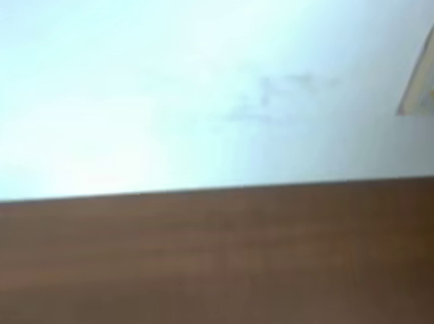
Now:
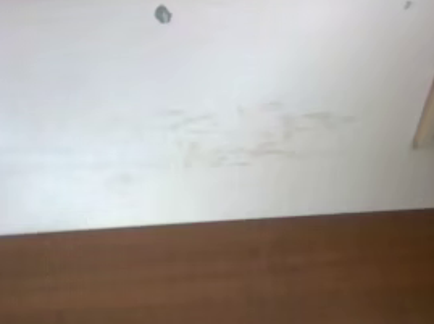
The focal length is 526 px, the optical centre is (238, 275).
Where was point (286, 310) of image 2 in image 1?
[263, 287]
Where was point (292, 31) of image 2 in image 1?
out of view
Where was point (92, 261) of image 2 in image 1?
[53, 234]
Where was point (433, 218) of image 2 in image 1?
[414, 188]
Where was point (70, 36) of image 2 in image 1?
out of view
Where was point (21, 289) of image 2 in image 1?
out of view
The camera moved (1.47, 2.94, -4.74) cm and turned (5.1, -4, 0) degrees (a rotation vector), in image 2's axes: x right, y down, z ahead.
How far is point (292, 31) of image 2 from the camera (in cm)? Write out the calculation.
Match in image 1: out of view, so can't triangulate
Estimated depth: about 60.9 cm
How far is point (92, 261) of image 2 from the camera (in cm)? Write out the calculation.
Match in image 1: (53, 234)
Lens distortion: small
Without the rotation = (53, 234) rotated by (-5.1, 4, 0) degrees = (94, 281)
Parallax in y = 281 - 261 = 20 px
Pixels from centre = 281 - 275 = 6 px
Depth = (focal length * move down - pixels from centre * move ahead) / parallax = (526 * 2.94 - 6 * (-4.74)) / 20 = (1546.44 - (-28.44)) / 20 = 1574.88 / 20 = 78.7 cm
